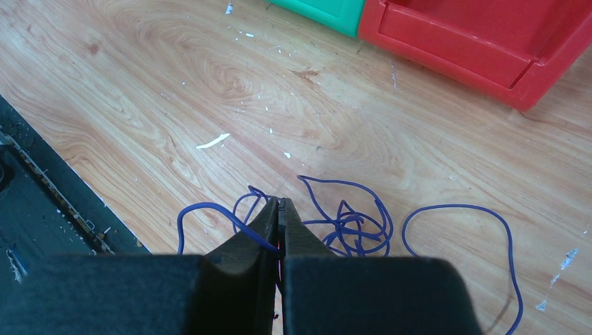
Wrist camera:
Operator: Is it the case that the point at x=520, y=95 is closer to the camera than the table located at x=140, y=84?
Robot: yep
